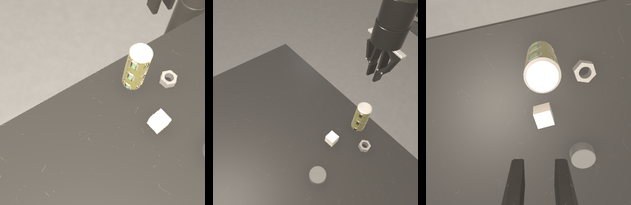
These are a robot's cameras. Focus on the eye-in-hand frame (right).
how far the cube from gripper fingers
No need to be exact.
11 in
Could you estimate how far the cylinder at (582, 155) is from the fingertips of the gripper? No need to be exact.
14 in
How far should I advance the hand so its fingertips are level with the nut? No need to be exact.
11 in
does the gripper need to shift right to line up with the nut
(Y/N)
Y
